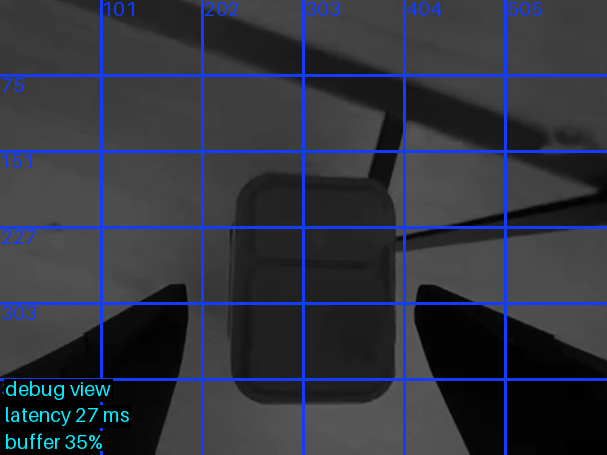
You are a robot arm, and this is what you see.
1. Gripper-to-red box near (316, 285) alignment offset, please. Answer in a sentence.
The offset is 4 mm to the right and 0 mm up.
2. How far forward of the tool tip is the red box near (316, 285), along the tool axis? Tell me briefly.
Around 6 mm forward.
